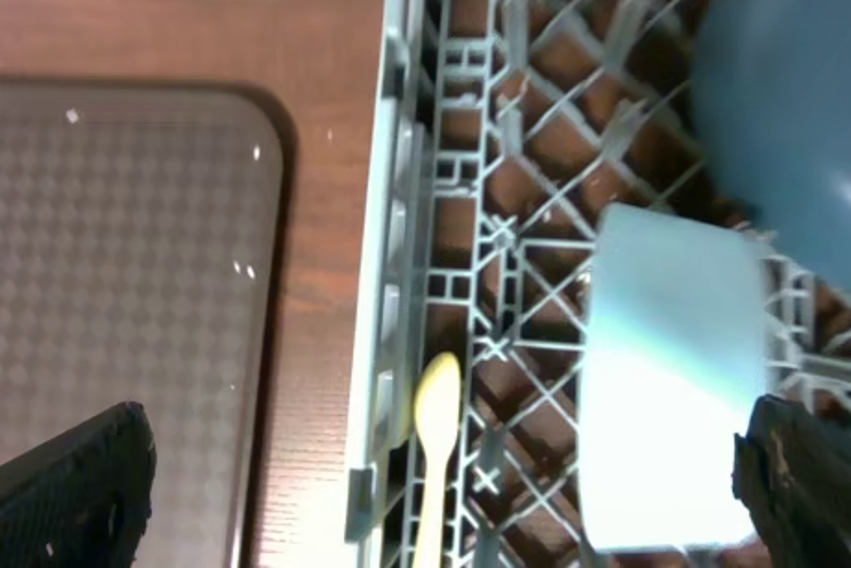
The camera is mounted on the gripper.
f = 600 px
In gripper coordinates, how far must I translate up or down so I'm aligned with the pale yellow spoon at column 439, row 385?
You'd move 12.5 centimetres down.
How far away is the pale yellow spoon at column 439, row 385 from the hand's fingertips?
Something like 21.3 centimetres.
